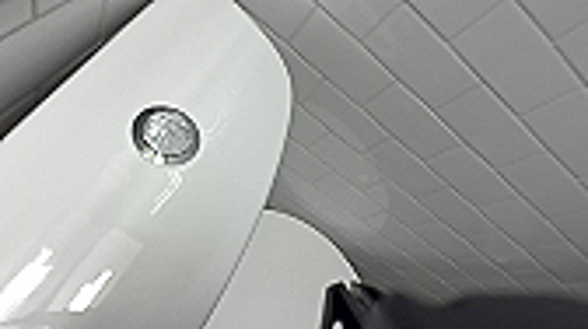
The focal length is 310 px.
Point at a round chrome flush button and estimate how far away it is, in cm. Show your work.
Pixel: (166, 134)
Opposite edges: (134, 134), (197, 134)
Span in pixels = 197 - 134 = 63 px
Physical span ≈ 5.2 cm
Depth = focal length · physical span / span in pixels = 310 · 5.2 / 63 = 25.6 cm
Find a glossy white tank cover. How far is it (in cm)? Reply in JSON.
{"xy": [124, 232], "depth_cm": 23.3}
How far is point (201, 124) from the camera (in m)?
0.30
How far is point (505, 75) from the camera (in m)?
0.39
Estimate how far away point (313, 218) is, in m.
0.81
